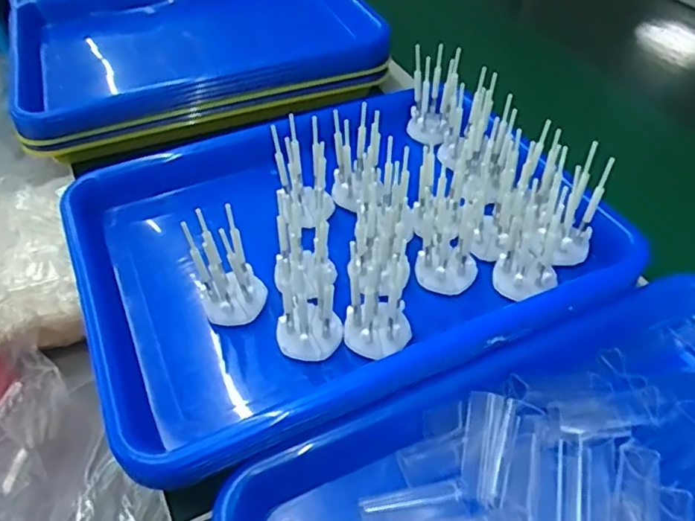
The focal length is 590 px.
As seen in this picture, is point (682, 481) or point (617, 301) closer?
point (682, 481)

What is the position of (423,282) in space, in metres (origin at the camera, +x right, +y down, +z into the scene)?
(0.049, 0.014, 0.382)

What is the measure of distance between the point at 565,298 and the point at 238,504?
0.215 m

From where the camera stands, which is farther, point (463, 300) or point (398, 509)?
point (463, 300)

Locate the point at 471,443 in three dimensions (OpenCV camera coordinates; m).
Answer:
(0.065, 0.097, 0.314)

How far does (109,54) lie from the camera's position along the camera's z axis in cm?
61.6

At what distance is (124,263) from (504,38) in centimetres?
161.2

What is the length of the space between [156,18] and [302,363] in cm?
45.8

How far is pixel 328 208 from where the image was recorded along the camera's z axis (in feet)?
1.426

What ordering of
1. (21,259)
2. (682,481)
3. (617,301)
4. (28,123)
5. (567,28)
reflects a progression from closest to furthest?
(682,481) → (617,301) → (28,123) → (21,259) → (567,28)

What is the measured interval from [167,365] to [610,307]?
0.873 ft

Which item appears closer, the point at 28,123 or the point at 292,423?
the point at 292,423

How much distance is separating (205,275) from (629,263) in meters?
0.255

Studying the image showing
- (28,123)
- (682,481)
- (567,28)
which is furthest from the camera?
(567,28)

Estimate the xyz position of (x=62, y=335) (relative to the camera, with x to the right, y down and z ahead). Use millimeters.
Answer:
(-513, 135, 1070)

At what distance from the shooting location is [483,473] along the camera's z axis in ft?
0.999

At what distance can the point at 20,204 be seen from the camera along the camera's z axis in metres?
1.102

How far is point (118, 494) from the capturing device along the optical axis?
756 millimetres

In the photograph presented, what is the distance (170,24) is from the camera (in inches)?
25.52

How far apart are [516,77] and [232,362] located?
5.591 feet

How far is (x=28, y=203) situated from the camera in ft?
3.632

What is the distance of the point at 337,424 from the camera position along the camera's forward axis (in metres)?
0.310

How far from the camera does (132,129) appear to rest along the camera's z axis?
18.87 inches
